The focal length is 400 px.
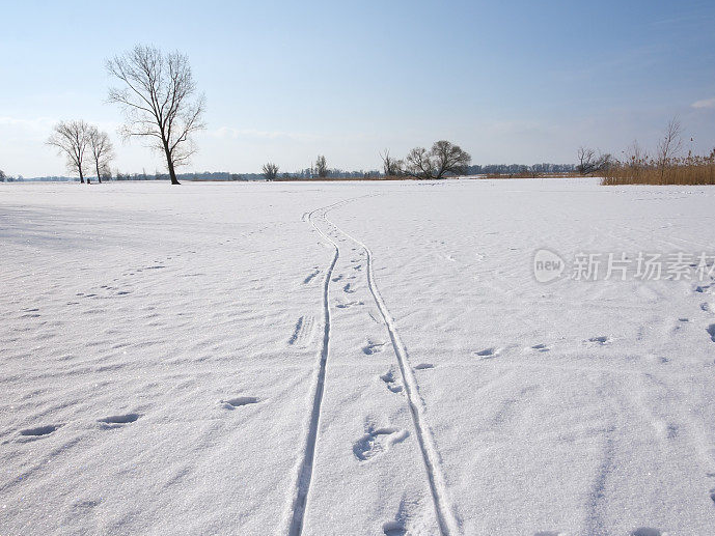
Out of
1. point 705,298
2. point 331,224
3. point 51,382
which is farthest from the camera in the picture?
point 331,224

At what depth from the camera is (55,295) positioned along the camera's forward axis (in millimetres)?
4450

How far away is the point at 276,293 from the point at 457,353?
91.6 inches

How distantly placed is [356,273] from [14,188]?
41700 mm

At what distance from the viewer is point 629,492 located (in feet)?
5.95

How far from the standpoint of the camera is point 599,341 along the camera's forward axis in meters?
3.35

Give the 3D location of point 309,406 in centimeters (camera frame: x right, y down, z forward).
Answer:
(-29, 85, 244)

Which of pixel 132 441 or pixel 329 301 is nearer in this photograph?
pixel 132 441

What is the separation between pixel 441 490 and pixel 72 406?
2.22 metres

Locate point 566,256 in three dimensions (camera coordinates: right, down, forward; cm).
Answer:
(321, -17, 625)

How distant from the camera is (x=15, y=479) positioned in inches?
73.3

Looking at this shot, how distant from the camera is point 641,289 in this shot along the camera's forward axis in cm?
466

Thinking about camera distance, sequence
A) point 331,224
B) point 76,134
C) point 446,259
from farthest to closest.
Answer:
point 76,134 > point 331,224 > point 446,259

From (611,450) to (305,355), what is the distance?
202 centimetres

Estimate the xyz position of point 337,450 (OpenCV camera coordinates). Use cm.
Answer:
(-10, 95, 207)

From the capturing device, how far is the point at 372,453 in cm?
206

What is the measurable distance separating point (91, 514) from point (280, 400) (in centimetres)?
107

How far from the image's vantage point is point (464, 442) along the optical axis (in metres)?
2.13

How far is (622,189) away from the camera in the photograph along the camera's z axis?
20407 mm

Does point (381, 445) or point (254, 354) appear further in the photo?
point (254, 354)

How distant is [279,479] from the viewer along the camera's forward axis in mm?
1864

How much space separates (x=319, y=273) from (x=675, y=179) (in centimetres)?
2335

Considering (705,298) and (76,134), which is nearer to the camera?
(705,298)
